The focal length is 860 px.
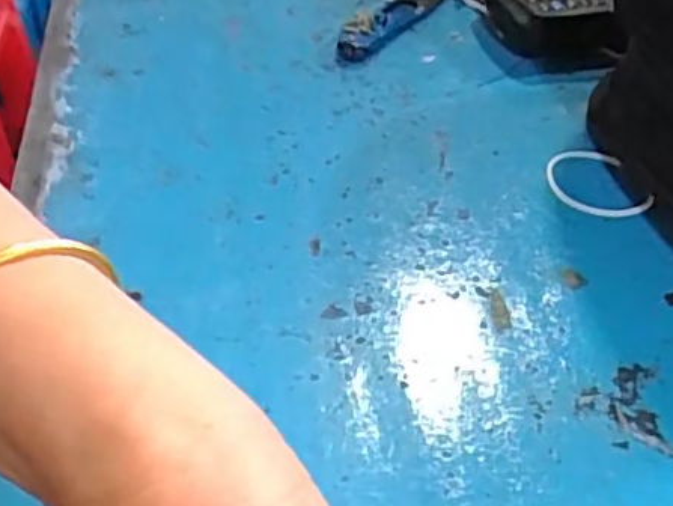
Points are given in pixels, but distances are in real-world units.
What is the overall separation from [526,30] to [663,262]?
16.3 cm

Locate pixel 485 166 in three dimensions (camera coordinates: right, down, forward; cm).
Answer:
(6.7, -3.9, 39.5)

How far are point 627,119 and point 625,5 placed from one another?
0.166 ft

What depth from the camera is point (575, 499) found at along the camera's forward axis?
27.2 cm

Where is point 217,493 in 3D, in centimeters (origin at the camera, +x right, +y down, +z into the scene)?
(-2.0, 3.9, 13.9)

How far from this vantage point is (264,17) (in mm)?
489

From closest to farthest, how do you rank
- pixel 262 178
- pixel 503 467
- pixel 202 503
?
pixel 202 503 < pixel 503 467 < pixel 262 178

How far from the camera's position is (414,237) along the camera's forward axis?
35.5cm

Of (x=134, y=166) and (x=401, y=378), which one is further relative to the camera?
(x=134, y=166)

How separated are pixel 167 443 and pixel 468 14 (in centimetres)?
41.9

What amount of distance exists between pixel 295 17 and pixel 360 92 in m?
0.083

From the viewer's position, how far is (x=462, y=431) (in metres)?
0.287

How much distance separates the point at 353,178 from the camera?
1.250 feet

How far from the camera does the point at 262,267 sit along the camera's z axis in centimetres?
34.0

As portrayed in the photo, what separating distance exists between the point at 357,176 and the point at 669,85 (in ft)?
0.431

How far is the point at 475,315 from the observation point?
0.327 meters

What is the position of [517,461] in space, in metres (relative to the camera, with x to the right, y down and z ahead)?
(0.059, 0.068, 0.280)

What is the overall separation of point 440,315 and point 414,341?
0.017 m

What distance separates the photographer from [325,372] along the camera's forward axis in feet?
0.984

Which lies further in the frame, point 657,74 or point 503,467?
point 657,74

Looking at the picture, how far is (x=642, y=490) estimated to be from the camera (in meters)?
0.275

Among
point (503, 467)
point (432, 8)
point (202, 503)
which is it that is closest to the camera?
point (202, 503)

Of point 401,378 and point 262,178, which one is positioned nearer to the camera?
point 401,378
